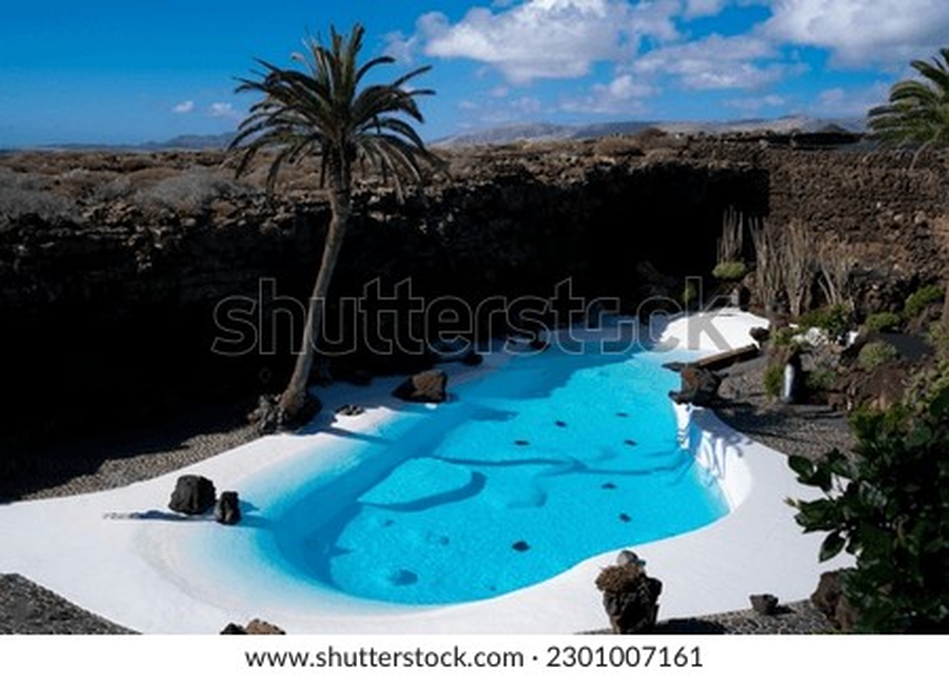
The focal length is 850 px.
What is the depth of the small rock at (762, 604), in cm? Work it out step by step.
Opposite edges: (750, 604), (778, 604)
Actual size ~ 31.9 cm
Apparent size = 778 - 750 = 28 px
Depth = focal length * actual size / apparent size = 850 * 31.9 / 28 = 968.4 cm
